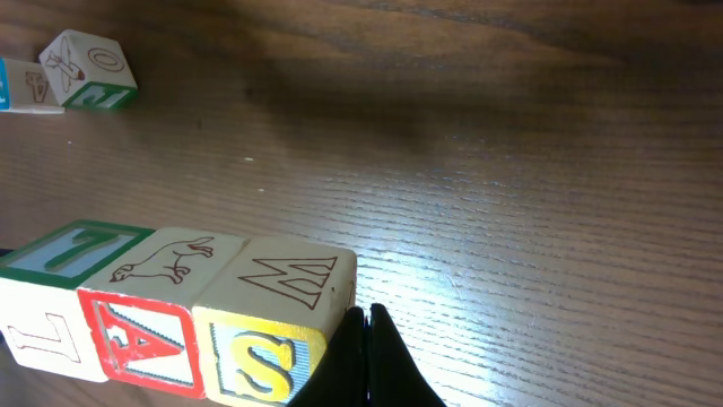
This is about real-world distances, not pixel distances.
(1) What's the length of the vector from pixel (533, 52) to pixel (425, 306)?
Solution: roughly 118 mm
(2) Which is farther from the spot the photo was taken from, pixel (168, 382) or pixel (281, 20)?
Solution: pixel (281, 20)
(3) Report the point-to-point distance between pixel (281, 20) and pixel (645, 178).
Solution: roughly 170 mm
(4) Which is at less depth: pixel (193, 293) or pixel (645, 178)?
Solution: pixel (193, 293)
